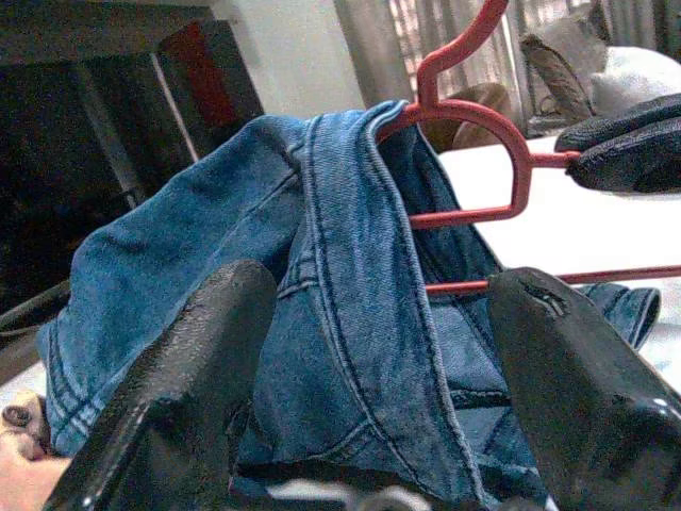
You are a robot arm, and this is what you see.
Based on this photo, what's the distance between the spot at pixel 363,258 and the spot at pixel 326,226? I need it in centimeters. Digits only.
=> 1.8
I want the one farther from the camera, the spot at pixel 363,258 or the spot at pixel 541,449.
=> spot at pixel 363,258
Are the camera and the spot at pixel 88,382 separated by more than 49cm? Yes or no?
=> no
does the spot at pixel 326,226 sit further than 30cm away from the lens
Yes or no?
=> no
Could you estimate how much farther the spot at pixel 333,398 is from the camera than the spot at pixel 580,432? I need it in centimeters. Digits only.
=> 10.6
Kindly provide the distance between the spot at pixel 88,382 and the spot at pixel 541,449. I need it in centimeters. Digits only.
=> 19.8
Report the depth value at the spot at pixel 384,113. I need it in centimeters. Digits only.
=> 17.3
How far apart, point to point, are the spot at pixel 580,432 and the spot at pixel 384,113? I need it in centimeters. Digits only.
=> 13.8
